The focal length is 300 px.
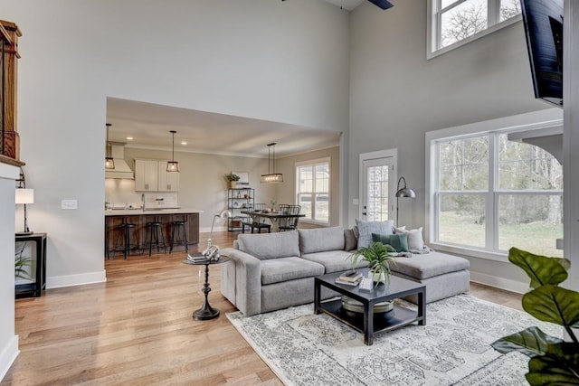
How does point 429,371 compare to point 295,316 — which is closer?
point 429,371

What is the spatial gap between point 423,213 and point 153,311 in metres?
4.42

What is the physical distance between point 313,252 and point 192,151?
6943 millimetres

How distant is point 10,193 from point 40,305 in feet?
6.11

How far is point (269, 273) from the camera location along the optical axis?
324cm

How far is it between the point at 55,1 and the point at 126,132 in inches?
130

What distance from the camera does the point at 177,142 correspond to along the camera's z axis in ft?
27.8

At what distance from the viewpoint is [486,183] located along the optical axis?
4.48 meters

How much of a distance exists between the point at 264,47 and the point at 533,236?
5291 mm

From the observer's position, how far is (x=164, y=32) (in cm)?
480

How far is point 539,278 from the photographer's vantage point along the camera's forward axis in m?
0.79

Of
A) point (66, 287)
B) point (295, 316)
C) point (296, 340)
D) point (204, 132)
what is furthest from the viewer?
point (204, 132)

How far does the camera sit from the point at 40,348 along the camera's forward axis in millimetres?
2496

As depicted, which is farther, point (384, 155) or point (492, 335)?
point (384, 155)

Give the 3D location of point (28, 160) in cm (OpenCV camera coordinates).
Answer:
(-349, -44, 401)

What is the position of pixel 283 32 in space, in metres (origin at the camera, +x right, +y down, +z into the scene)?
(-0.12, -3.19, 5.95)

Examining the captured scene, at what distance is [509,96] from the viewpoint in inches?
160

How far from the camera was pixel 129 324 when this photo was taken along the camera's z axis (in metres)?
2.95

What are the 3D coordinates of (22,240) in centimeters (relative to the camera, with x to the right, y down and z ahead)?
(-332, 58, 373)

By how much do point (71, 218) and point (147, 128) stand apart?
305 cm

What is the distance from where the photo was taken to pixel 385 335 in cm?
271

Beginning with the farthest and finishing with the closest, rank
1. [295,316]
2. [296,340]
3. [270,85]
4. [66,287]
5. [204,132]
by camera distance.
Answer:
[204,132], [270,85], [66,287], [295,316], [296,340]
